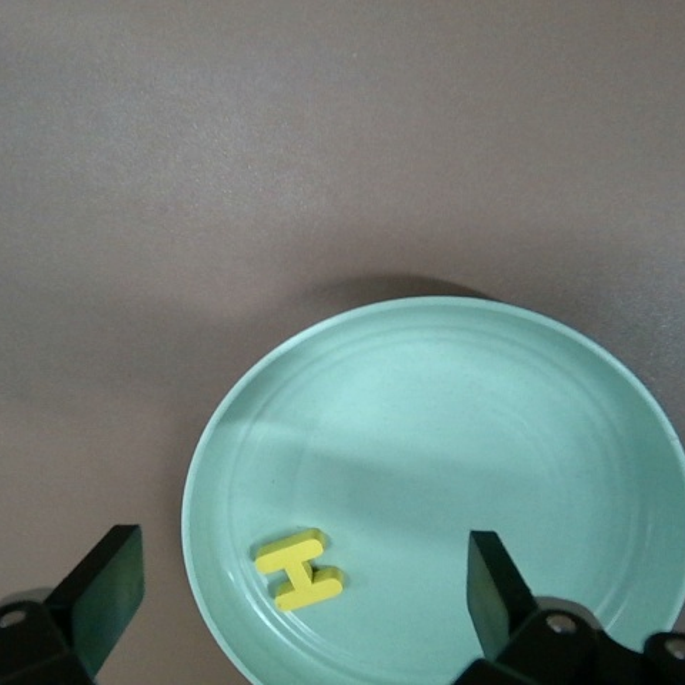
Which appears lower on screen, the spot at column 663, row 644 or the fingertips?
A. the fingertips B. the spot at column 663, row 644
B. the spot at column 663, row 644
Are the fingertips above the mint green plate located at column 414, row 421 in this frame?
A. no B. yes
A. no
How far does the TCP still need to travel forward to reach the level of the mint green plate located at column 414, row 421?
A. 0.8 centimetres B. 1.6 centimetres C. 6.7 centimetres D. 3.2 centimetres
C. 6.7 centimetres
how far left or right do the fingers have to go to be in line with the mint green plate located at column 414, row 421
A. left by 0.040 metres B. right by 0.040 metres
B. right by 0.040 metres
